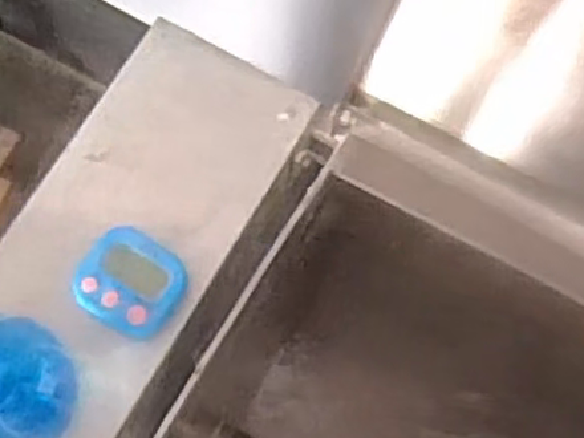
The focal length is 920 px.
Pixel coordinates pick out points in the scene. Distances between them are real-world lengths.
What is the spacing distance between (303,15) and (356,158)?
0.434m

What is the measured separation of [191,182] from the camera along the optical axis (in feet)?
2.459

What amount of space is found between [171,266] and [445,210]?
0.652 feet

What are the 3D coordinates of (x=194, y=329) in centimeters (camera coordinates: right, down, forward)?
(-6.6, 7.5, 62.3)

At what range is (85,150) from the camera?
2.208 ft

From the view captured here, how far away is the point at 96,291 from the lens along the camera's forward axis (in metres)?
0.607

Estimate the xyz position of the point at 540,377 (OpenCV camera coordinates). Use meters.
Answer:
(0.272, 0.173, 1.017)

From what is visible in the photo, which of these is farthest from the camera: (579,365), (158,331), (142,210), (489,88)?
(489,88)

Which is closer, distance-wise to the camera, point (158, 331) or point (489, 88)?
point (158, 331)

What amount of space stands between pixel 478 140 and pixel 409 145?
58.0 cm

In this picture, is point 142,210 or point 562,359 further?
point 562,359

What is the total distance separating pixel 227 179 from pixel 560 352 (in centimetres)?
44.4

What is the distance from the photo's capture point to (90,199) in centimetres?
67.6

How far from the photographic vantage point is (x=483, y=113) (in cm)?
119.6

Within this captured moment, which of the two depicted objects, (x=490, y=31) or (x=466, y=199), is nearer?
(x=466, y=199)

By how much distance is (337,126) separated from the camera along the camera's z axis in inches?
25.79

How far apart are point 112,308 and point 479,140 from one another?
28.62 inches

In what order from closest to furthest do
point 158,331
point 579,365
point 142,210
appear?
point 158,331 < point 142,210 < point 579,365

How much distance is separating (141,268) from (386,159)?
0.190 m

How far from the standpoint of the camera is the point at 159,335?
24.13 inches

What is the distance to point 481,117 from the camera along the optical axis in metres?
1.202

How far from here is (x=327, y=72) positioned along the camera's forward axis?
1.053 m

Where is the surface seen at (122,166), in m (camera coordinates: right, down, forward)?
(-0.129, -0.040, 0.697)
